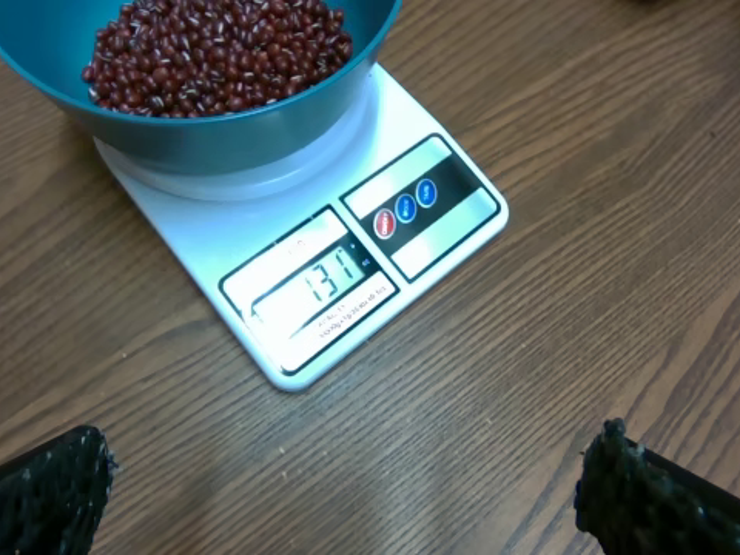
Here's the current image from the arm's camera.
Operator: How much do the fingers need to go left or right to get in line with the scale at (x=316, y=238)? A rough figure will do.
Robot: left by 0.02 m
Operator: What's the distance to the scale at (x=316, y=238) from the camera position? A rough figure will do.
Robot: 0.24 m
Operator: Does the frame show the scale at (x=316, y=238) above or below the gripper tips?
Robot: above
